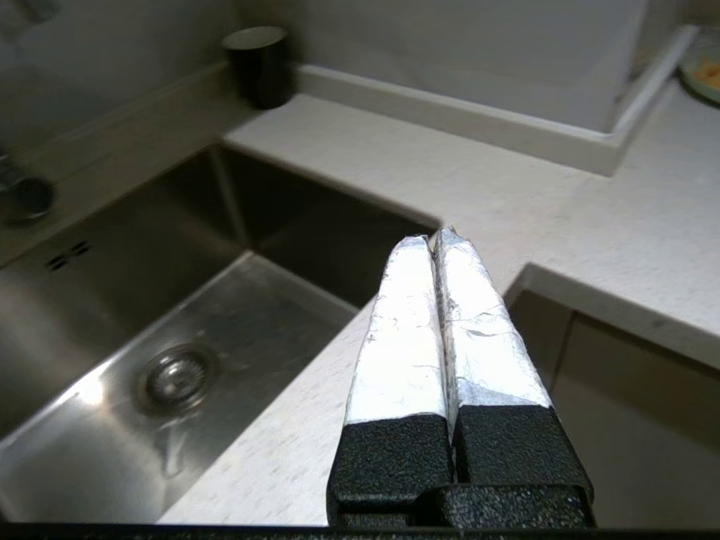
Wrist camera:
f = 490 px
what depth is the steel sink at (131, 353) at Roughly 0.70 meters from the viewpoint.
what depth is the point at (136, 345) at Roughly 0.71 meters from the viewpoint.
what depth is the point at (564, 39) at Roughly 0.51 meters from the viewpoint.
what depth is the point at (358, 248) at Roughly 0.65 meters from the viewpoint.
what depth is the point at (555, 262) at Roughly 0.46 meters from the viewpoint.
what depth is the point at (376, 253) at Roughly 0.63 meters from the viewpoint.
